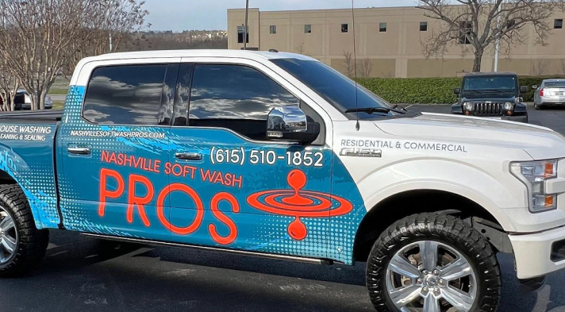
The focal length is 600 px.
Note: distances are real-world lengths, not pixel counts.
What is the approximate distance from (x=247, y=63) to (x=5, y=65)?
39.4 ft

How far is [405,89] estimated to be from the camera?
119 ft

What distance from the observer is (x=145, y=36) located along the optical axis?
22803mm

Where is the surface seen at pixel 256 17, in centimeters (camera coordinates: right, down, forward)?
(-301, -1601, 6958)

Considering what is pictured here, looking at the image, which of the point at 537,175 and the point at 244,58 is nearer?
the point at 537,175

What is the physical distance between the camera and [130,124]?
4847 millimetres

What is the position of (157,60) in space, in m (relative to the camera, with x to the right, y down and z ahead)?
(-1.03, -0.78, 4.90)

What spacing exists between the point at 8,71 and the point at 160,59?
453 inches

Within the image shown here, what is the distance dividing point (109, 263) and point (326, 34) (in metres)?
63.3

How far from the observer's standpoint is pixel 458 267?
405 cm

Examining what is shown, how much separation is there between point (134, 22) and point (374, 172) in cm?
1680

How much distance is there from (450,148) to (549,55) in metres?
63.9

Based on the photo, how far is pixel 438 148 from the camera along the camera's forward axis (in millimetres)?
3976

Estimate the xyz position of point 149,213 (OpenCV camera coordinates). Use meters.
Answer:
(-1.08, 0.46, 4.81)

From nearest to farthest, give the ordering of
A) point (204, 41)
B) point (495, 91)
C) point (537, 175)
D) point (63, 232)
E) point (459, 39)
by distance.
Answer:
point (537, 175) < point (63, 232) < point (495, 91) < point (204, 41) < point (459, 39)

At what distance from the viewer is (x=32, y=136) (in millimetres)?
5187

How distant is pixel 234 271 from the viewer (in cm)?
566

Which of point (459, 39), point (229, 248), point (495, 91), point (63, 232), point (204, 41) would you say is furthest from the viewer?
point (459, 39)

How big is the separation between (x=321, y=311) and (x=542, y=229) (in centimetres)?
174

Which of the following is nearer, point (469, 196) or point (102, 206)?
point (469, 196)

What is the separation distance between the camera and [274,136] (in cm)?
413

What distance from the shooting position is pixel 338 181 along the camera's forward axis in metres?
4.19

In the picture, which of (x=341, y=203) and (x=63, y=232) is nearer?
(x=341, y=203)
